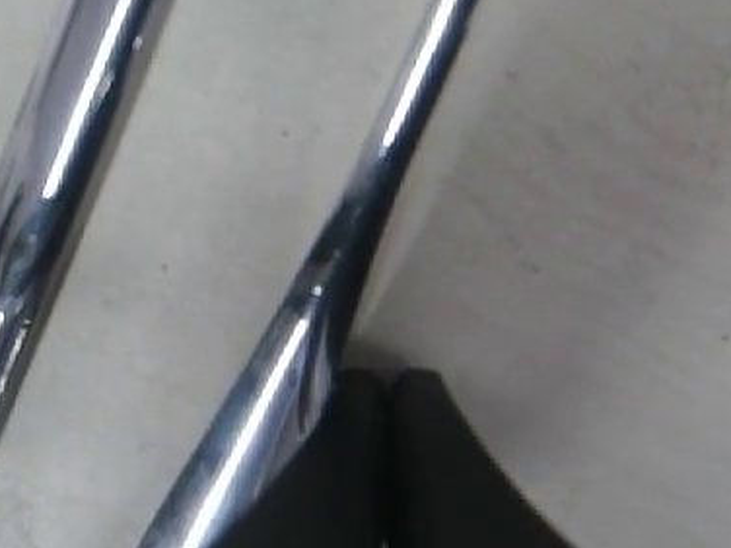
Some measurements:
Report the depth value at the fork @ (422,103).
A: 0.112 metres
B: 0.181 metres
A
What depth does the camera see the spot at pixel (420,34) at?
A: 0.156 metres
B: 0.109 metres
B
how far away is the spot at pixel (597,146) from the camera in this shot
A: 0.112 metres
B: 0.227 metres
A
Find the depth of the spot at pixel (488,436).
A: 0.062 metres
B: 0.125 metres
B
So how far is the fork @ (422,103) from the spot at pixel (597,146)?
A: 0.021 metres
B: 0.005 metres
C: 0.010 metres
A
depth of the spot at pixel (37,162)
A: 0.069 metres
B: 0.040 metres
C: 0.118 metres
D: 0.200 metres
C
